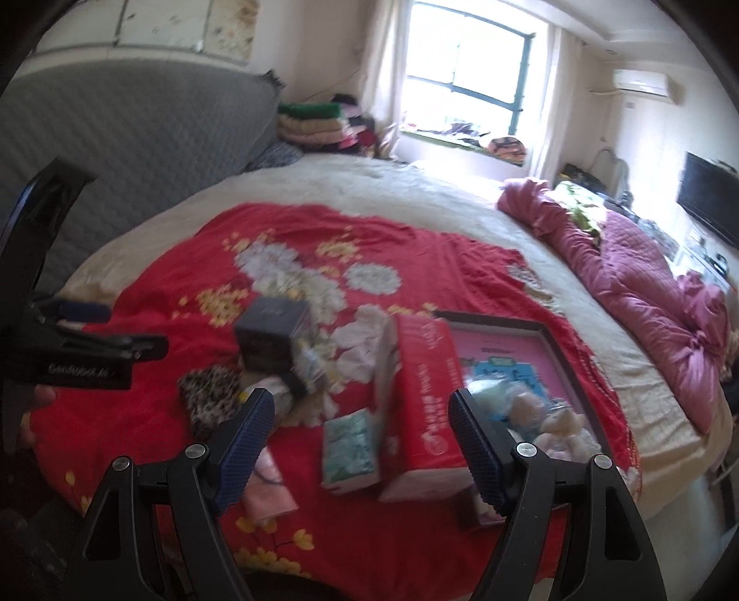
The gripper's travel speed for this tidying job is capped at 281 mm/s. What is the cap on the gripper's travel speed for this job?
The travel speed is capped at 281 mm/s.
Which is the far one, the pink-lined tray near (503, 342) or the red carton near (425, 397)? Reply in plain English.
The pink-lined tray is the more distant one.
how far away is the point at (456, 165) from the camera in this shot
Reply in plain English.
Approximately 260.6 centimeters.
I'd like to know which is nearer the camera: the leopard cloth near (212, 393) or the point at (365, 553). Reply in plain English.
It's the point at (365, 553).
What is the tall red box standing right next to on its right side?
It is next to a shallow tray with a pink lining.
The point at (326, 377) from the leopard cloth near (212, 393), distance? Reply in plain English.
I'd say 13.5 centimeters.
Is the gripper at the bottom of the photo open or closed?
Open
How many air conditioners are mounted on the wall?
One
